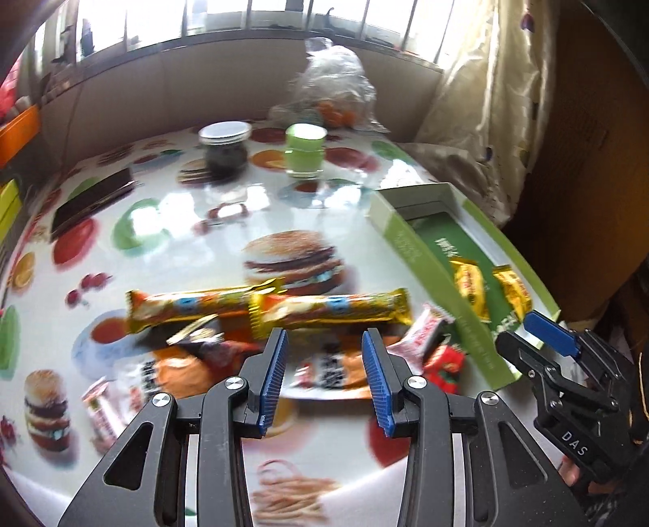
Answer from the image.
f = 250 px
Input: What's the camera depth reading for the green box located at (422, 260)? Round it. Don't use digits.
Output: Twenty-two centimetres
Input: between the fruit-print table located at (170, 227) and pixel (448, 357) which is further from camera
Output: The fruit-print table located at (170, 227)
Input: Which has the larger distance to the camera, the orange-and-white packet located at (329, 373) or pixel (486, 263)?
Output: Pixel (486, 263)
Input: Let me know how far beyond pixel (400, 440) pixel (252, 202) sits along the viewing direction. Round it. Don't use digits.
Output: Thirteen centimetres
